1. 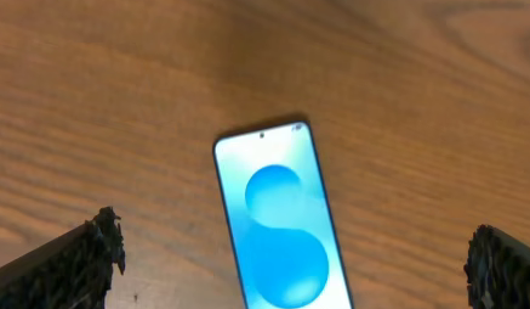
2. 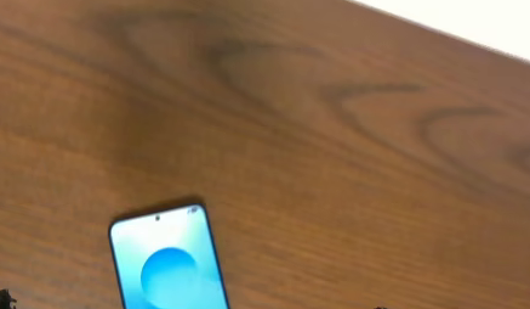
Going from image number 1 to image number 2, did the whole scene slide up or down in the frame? Down.
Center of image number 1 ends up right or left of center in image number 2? Left.
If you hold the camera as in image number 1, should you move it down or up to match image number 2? Up.
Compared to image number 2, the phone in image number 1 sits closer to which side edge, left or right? Right.
